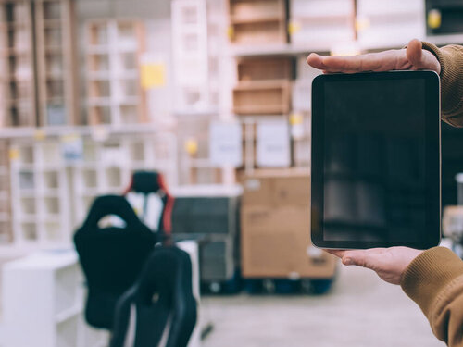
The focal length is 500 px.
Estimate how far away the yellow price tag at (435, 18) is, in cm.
564.1
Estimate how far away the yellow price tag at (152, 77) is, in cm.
488.3
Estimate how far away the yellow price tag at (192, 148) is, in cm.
669.1
